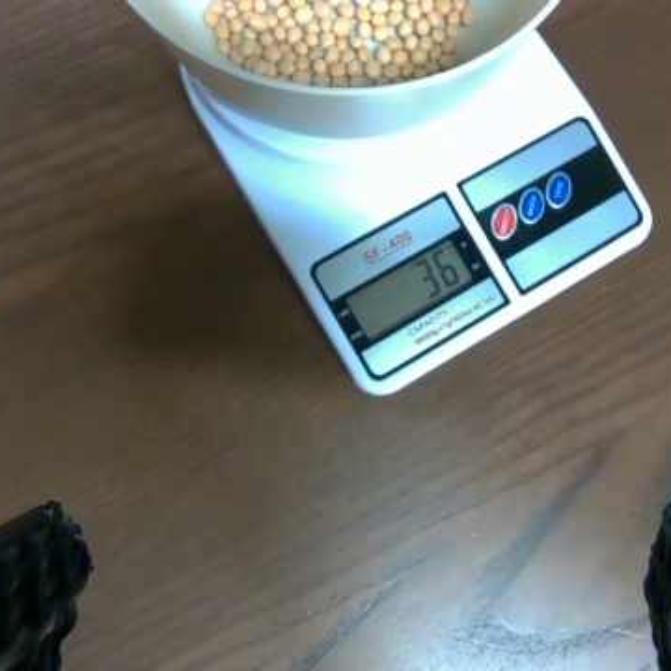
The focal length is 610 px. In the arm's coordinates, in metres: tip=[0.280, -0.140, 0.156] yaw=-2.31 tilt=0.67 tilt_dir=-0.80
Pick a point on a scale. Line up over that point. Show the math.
Scale: at (412, 306)
Going straight down, the gripper lands at: (352, 499)
Offset right in the picture ~ 0.023 m
Offset up in the picture ~ 0.078 m
Picture right, in the arm's axes = (cos(yaw), sin(yaw)) = (cos(-2.31), sin(-2.31)) = (-0.674, -0.739)
Picture up, in the arm's axes = (-sin(yaw), cos(yaw)) = (0.739, -0.674)
Move = offset right * picture right + offset up * picture up = 0.023 * (-0.674, -0.739) + 0.078 * (0.739, -0.674) = (0.042, -0.070) m
Target = tip + move = (0.280, -0.140) + (0.042, -0.070) = (0.322, -0.210) m
Length of the move = sqrt(0.042**2 + (-0.070)**2) = 0.082 m
Lined up before the move (within 0.02 m)? 0.082 >= 0.02, so no
